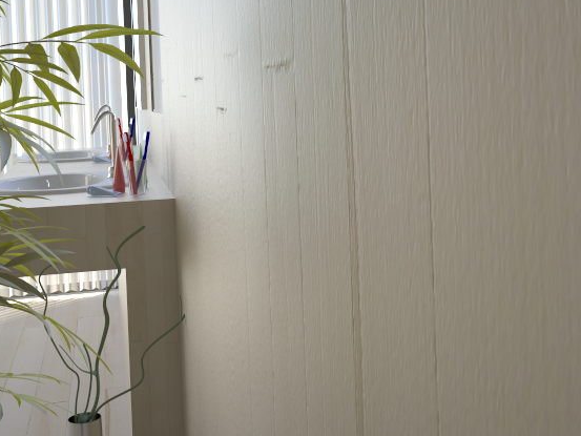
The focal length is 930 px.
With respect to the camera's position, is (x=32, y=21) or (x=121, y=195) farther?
(x=32, y=21)

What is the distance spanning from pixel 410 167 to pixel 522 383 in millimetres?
170

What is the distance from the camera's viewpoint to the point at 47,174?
3.22 m

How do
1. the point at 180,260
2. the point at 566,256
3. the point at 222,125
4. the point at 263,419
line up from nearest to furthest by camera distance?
the point at 566,256, the point at 263,419, the point at 222,125, the point at 180,260

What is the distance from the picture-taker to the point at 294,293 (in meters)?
0.94

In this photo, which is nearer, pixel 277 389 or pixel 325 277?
pixel 325 277

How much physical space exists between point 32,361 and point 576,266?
371 centimetres

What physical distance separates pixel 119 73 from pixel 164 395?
8.62 feet

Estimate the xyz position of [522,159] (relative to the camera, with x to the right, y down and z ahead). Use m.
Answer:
(0.10, -0.03, 0.40)

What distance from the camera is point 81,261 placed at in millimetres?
2483

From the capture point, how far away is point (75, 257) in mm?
2479

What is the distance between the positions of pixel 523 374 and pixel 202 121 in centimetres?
134

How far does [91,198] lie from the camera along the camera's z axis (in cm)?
260

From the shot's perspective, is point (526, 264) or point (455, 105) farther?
point (455, 105)

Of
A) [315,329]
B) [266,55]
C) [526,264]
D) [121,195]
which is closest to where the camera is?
[526,264]

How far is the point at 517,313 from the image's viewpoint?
0.42 meters

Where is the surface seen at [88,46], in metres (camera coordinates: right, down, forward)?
(-1.04, -0.88, 4.80)

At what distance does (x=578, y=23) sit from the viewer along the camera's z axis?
0.34 meters

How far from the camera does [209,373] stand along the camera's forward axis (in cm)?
183

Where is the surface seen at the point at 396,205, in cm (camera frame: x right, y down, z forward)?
(7, -1, 59)

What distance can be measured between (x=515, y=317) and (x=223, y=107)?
1.02 m

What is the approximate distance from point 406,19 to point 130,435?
252 centimetres

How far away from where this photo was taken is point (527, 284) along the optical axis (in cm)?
41
